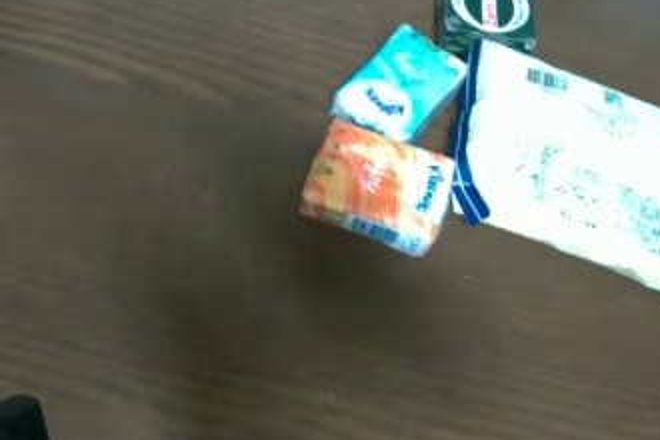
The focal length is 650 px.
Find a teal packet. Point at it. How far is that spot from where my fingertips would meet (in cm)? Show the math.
Where the fingertips would meet: pixel (350, 434), depth ≈ 9.5 cm
Teal packet: pixel (395, 95), depth ≈ 37.0 cm
Ahead = object depth - fingertip depth = 37.0 - 9.5 = 27.5 cm
Right of the fingertips ≈ 2.2 cm
Down from the fingertips ≈ -9.6 cm
Total distance = √(ahead² + right² + down²) = √(27.5² + 2.2² + (-9.6)²) = 29.2 cm
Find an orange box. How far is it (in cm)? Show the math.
Pixel: (377, 187)
Opposite edges: (313, 162), (444, 211)
Apparent size = √((444 - 313)² + (211 - 162)²) = 140 px
Real size ≈ 7.4 cm
Distance = focal length · real size / apparent size = 650 · 7.4 / 140 = 34.4 cm
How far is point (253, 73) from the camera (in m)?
0.398
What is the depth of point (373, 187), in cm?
34.5
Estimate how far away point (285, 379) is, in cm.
31.8
